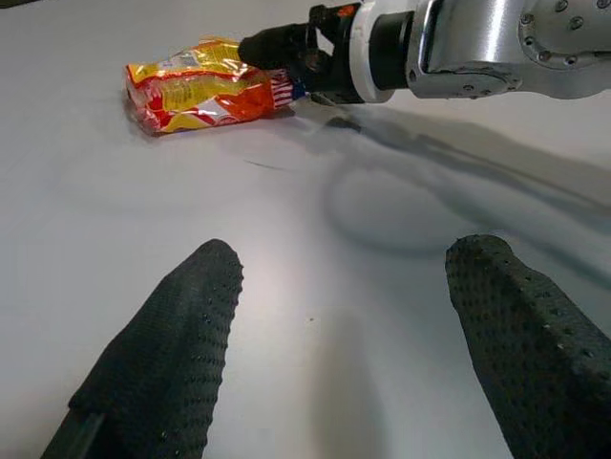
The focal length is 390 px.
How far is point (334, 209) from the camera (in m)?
0.204
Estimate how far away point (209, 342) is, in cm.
7.7
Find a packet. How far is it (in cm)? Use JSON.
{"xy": [205, 85], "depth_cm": 26.5}
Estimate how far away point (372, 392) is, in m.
0.131
